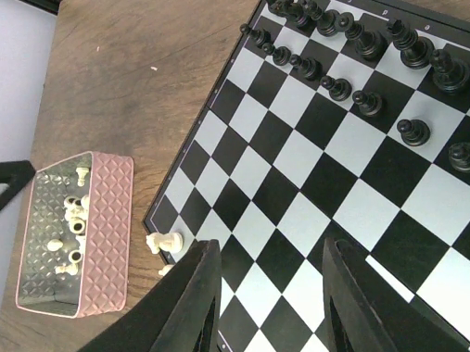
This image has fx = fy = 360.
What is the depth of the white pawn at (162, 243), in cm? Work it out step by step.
Actual size: about 3.1 cm
Opposite edges: (146, 243), (183, 243)
Size in the image = 183 - 146 = 37 px
Depth = focal length * actual size / size in the image = 360 * 3.1 / 37 = 30.2 cm
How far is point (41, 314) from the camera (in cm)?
50.7
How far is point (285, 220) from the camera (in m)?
0.254
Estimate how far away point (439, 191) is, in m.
0.195
